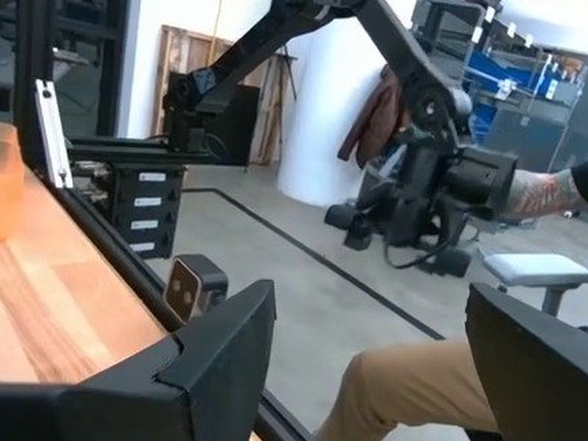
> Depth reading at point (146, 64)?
Depth: 339 centimeters.
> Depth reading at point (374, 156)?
Depth: 318 centimeters.
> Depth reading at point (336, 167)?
Depth: 343 centimeters.
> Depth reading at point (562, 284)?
Depth: 85 centimeters.
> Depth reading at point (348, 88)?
Depth: 321 centimeters.
